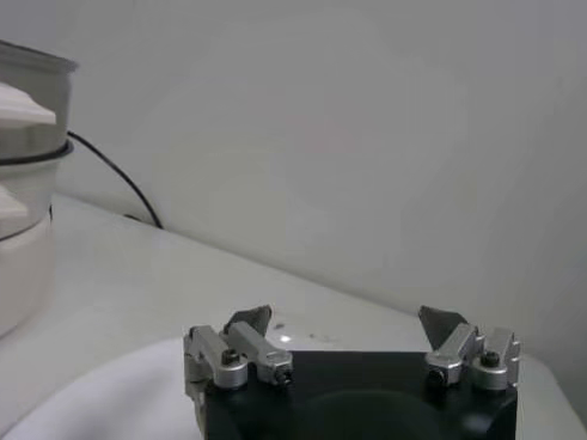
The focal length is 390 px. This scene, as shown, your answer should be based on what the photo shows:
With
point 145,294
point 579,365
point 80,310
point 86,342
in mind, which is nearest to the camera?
point 86,342

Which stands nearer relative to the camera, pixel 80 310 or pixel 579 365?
pixel 80 310

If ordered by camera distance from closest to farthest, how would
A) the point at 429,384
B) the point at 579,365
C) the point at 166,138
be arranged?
the point at 429,384 → the point at 579,365 → the point at 166,138

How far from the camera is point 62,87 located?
31.4cm

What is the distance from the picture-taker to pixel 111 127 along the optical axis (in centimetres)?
65.6

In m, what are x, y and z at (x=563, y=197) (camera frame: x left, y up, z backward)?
(-0.343, 0.028, -0.465)

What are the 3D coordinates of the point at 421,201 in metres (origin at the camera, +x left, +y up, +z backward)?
(-0.176, 0.025, -0.522)

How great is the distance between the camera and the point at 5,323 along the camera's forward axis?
1.063 feet

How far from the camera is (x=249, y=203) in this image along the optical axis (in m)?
0.603

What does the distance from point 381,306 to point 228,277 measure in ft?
0.723

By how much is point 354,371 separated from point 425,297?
1.414ft

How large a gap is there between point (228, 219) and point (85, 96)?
312 mm

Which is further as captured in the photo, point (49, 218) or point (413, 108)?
point (413, 108)

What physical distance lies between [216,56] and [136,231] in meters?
0.288

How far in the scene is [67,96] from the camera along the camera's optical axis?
0.330m

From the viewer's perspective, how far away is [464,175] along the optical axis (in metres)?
0.498

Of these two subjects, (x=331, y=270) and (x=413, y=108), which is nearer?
(x=413, y=108)

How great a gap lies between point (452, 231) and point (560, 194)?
14.0cm

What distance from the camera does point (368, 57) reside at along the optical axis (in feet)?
1.671

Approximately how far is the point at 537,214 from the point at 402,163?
186mm

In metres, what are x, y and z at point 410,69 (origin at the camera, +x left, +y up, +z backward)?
(-0.152, 0.194, -0.495)

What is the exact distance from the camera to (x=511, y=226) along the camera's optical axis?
491 mm

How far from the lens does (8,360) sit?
1.035 feet
